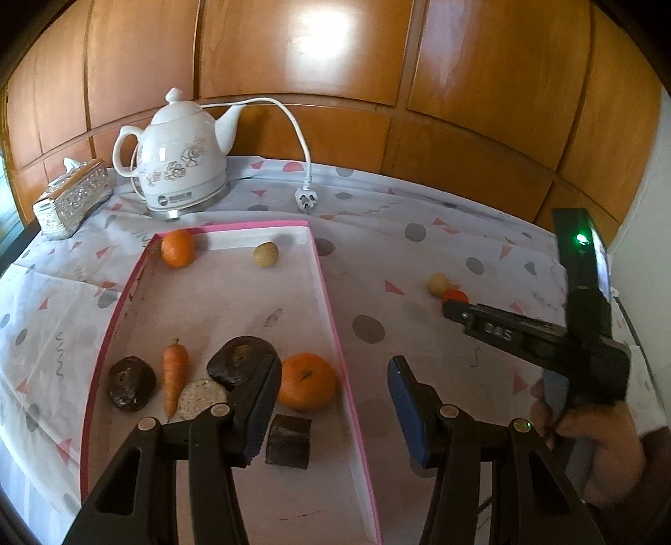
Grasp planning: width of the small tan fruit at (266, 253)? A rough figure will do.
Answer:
The estimated width of the small tan fruit at (266, 253) is 26 mm.
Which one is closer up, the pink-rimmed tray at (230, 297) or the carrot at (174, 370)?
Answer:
Of the pink-rimmed tray at (230, 297) and the carrot at (174, 370), nearest the camera position is the carrot.
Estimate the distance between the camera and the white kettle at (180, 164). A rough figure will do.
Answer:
In this image, the depth of the white kettle at (180, 164) is roughly 275 mm.
